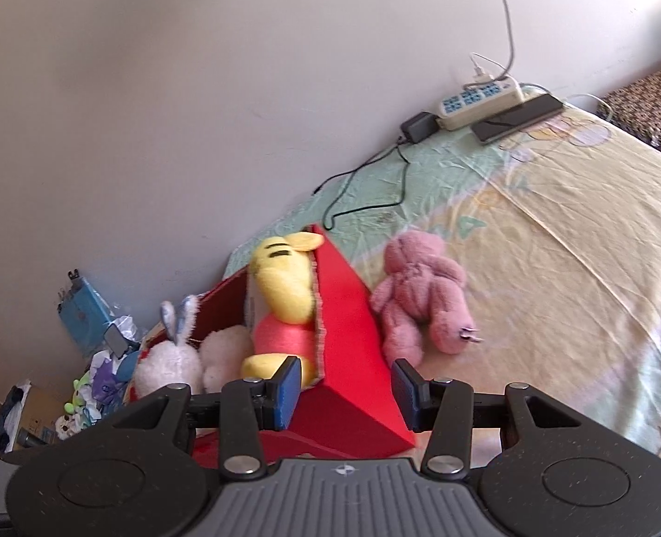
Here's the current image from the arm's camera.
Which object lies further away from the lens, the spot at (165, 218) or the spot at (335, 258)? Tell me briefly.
It's the spot at (165, 218).
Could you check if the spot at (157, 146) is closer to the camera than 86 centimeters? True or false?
true
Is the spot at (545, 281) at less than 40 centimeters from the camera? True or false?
true
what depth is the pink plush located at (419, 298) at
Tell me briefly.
The pink plush located at (419, 298) sits about 31.8 centimeters away.
